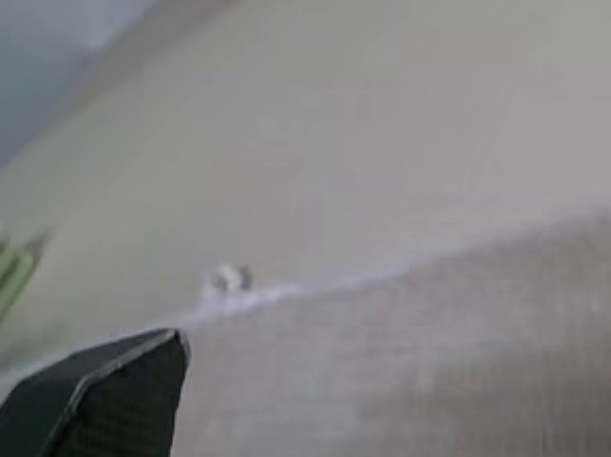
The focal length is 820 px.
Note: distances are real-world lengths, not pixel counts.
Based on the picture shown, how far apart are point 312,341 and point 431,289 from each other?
4.5 cm

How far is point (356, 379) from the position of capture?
233 millimetres

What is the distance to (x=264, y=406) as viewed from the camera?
0.256 meters

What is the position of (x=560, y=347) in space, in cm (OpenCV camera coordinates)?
(5.9, 2.8, 18.6)

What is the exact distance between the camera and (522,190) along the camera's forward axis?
237 mm

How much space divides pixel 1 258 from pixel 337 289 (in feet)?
1.193

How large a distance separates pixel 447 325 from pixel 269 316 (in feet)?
0.280

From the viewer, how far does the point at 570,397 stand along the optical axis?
6.87 inches

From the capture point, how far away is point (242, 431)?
0.836 ft

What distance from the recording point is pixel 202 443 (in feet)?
0.873

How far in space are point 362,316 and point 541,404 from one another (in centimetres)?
8.1

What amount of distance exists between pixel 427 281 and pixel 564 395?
0.071 metres

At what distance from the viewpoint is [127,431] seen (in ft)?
0.270

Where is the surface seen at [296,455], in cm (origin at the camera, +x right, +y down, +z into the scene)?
(-0.3, 6.3, 22.9)

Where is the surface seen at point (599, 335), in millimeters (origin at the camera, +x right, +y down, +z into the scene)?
(66, 24, 180)

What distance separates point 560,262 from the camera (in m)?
0.205

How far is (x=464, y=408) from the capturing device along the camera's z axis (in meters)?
0.196

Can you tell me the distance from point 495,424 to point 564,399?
0.059 ft
